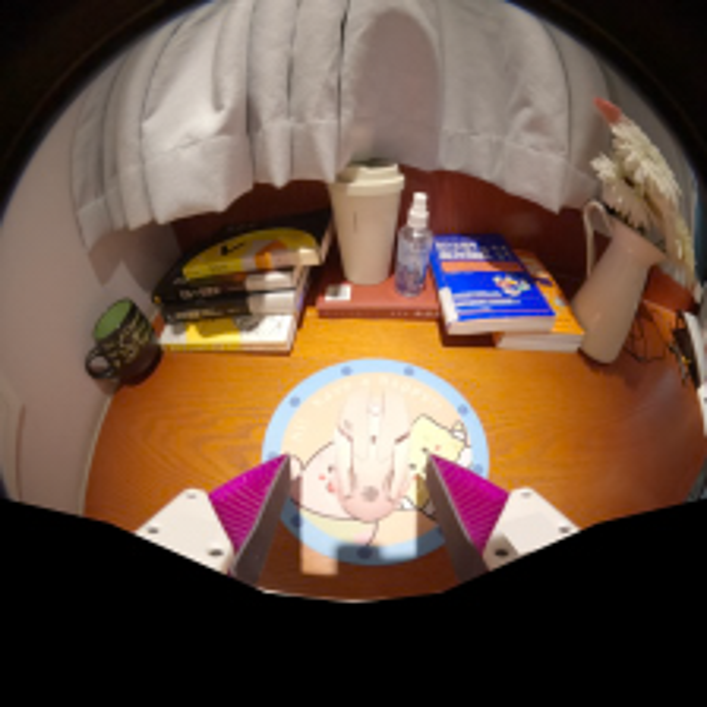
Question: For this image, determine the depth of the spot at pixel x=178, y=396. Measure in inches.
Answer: The spot at pixel x=178, y=396 sits 11.7 in from the camera.

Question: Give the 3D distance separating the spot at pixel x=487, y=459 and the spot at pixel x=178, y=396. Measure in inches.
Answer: The distance separating the spot at pixel x=487, y=459 and the spot at pixel x=178, y=396 is roughly 14.3 in.

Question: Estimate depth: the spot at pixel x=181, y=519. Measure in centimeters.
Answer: The distance between the lens and the spot at pixel x=181, y=519 is 7.2 cm.

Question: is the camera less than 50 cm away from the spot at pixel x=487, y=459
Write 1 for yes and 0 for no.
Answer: 1

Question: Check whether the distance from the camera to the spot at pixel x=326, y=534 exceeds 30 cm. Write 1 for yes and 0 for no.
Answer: 0

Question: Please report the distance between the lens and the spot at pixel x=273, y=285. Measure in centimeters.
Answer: In this image, the depth of the spot at pixel x=273, y=285 is roughly 31.7 cm.

